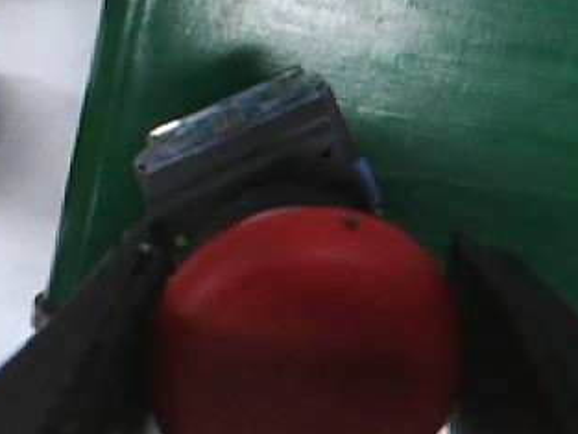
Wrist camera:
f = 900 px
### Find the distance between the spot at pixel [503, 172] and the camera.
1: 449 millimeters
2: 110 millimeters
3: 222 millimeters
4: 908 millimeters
3

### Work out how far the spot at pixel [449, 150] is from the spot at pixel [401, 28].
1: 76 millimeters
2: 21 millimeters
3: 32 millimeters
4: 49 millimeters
3

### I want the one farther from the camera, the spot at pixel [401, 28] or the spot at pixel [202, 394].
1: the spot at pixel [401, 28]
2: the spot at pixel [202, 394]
1

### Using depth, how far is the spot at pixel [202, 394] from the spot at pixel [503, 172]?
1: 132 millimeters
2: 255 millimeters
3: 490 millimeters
1

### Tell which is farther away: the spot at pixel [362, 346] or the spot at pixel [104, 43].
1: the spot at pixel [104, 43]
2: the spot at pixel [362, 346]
1

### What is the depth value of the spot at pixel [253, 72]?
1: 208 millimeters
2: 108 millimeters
1

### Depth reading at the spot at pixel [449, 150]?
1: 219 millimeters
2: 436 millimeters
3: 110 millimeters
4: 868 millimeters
1

